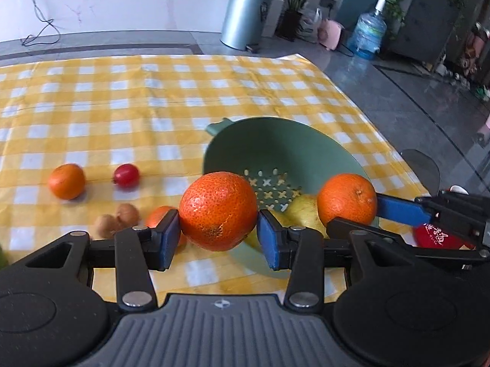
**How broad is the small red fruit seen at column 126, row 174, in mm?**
32 millimeters

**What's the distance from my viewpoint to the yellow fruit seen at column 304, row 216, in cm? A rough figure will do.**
28 centimeters

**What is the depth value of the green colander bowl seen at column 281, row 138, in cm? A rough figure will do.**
36 centimeters

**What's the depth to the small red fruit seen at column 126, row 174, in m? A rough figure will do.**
0.31 meters

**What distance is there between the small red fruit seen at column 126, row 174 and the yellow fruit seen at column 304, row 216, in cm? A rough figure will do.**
20 centimeters

